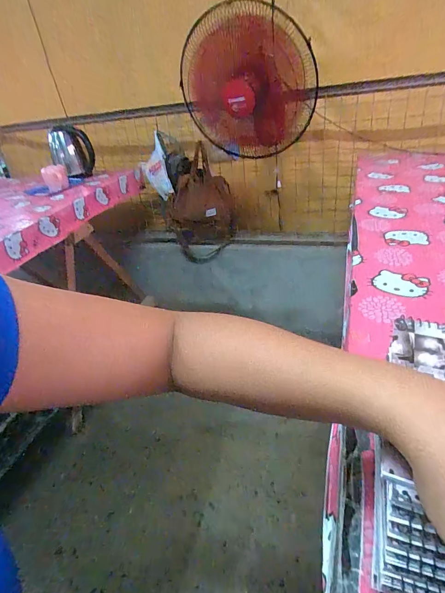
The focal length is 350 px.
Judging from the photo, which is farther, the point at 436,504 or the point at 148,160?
the point at 148,160

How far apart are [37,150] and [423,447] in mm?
1957

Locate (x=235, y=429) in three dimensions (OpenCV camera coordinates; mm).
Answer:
(52, 542, 1426)

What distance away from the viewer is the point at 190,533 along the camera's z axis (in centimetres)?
112.6

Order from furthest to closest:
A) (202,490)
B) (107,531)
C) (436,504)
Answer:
(202,490) > (107,531) > (436,504)

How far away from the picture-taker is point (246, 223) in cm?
184.1

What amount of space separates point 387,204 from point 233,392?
0.746 meters

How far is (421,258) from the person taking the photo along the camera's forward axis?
608 millimetres

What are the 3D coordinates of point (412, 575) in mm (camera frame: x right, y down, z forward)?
(109, 161, 201)

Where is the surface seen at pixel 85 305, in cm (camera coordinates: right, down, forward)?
(-10.3, 0.6, 26.3)

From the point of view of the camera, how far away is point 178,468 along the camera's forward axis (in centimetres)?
130.9

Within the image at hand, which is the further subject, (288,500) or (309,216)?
(309,216)

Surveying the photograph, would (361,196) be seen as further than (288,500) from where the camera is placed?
No

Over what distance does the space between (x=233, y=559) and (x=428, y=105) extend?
5.363ft

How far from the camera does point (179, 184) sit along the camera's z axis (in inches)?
64.70

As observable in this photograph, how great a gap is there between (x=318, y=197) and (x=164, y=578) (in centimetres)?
156.1

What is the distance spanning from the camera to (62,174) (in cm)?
143.3

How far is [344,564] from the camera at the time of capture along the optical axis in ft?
0.823

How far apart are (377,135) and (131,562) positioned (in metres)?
1.708

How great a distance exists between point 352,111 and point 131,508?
1.620 meters

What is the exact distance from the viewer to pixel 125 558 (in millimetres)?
1076

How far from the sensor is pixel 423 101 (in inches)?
47.89

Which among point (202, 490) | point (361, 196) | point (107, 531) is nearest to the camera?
point (361, 196)
